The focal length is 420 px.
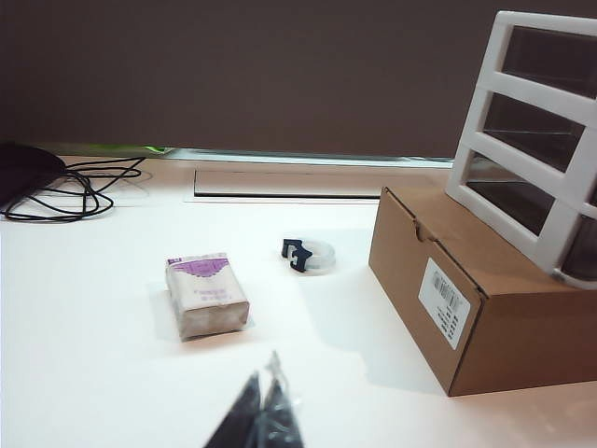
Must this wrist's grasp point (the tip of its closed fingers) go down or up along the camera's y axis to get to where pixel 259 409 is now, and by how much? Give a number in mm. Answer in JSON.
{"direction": "down", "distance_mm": 83}

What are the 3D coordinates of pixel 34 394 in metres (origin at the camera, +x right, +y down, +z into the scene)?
(-0.174, 0.108, 0.271)

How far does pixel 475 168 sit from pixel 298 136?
33.6cm

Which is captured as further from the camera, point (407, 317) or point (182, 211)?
point (182, 211)

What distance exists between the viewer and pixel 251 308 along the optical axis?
36.9cm

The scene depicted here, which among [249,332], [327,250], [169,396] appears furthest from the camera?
[327,250]

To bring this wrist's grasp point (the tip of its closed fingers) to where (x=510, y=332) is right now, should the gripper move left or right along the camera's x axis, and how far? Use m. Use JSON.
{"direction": "right", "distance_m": 0.148}

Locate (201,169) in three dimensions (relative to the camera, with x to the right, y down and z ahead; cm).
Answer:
(-15.8, -8.3, 63.4)

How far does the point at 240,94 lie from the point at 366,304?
37.3 centimetres

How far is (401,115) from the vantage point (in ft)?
2.208

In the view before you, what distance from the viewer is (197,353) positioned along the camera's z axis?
0.317m

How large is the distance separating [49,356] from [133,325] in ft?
0.193

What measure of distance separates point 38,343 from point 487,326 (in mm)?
316

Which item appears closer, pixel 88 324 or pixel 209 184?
pixel 88 324

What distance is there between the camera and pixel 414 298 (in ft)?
1.153

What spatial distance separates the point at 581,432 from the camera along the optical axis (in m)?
0.292

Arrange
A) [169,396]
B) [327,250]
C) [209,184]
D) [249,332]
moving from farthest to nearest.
[209,184] > [327,250] > [249,332] > [169,396]

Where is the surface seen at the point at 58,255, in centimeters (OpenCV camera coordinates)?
(-23.7, 2.9, 40.7)

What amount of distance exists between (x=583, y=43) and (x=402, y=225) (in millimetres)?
180

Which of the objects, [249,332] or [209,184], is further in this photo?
[209,184]

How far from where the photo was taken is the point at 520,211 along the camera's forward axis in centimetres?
33.6

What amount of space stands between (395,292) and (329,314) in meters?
0.064

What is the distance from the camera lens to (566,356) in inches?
12.42

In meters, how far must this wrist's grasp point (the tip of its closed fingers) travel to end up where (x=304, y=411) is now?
0.207

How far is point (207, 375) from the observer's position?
0.300 metres

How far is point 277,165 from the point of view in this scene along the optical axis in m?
0.678

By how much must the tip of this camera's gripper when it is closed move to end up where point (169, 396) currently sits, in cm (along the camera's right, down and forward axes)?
(-8.2, 7.5, 18.7)
